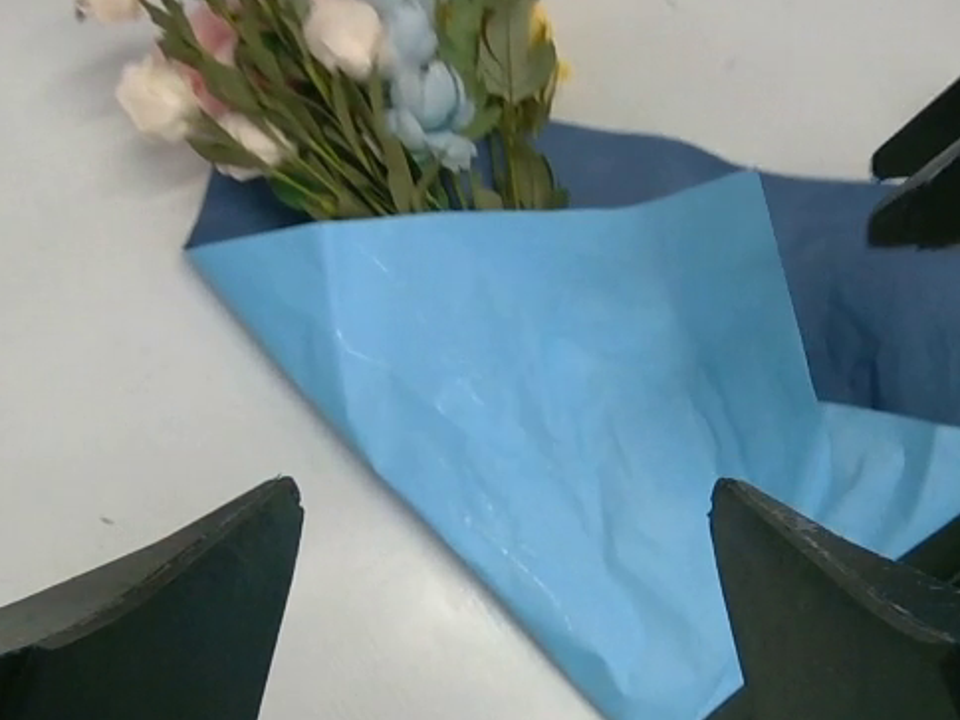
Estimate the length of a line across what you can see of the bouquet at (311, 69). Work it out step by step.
Real size ≈ 26.3 cm
Edge pixels: (125, 69), (562, 69)
Apparent size = 562 - 125 = 437 px
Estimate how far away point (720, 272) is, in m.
0.485
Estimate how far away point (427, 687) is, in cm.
42.4
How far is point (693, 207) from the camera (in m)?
0.510
